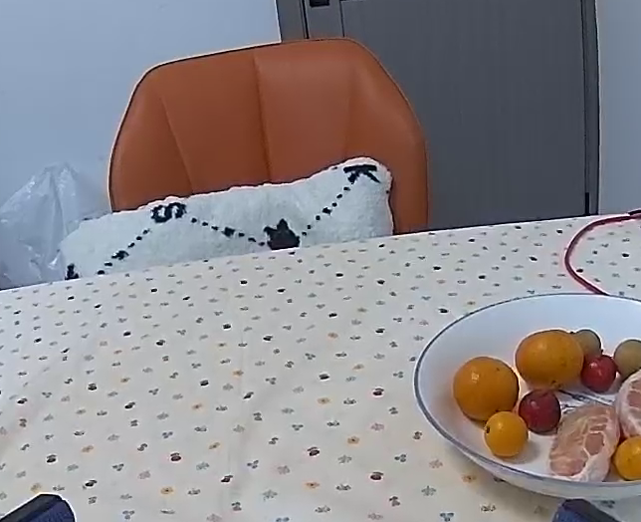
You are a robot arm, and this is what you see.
Behind the surface at (412, 311), at a greater camera distance, sits the surface at (192, 247), by 41.6 cm.
The distance between the lens and the surface at (67, 63) is 197.9 cm.
With the surface at (59, 302) set to zero depth, the surface at (511, 59) sits at 130.0 cm.
The camera's distance to the surface at (2, 153) comes out to 206.6 cm.
The estimated distance from the surface at (412, 311) to the surface at (619, 233) is 24.8 cm.
